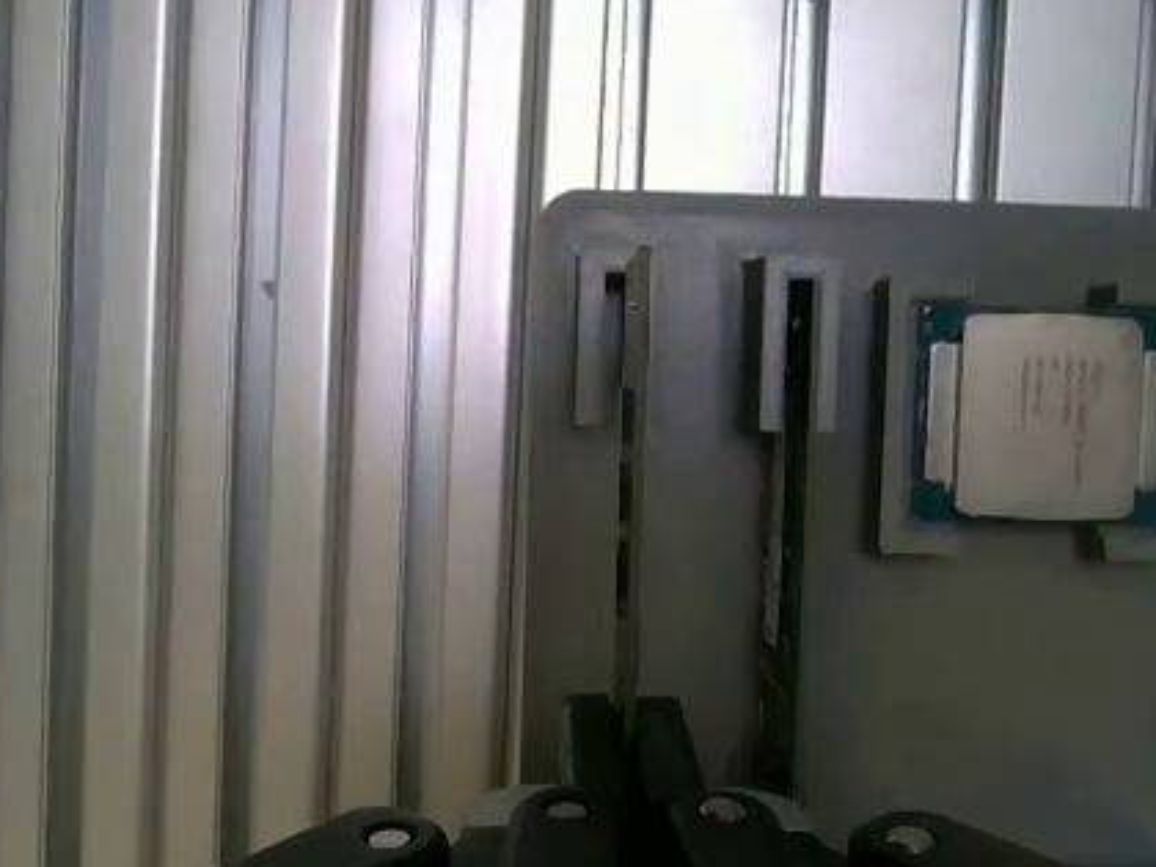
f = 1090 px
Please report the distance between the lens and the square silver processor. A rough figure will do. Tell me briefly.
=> From the lens, the square silver processor is about 22 centimeters away.
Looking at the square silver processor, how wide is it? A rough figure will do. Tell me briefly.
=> The real-world width of the square silver processor is close to 4 centimeters.
